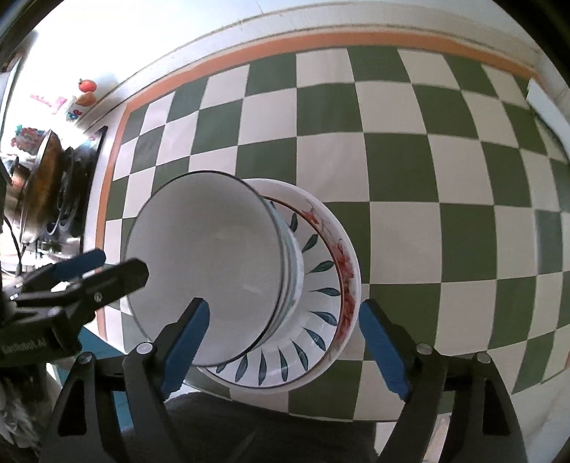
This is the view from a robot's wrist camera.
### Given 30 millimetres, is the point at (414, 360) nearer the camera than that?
No

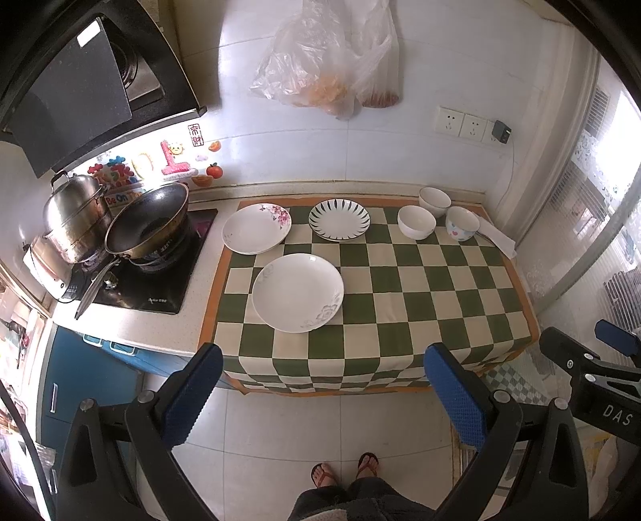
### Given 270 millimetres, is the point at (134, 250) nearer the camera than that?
No

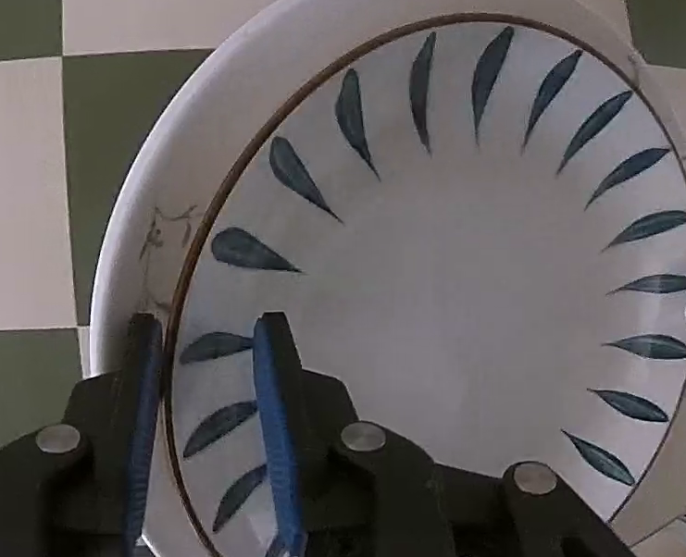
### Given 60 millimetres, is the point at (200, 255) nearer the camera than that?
No

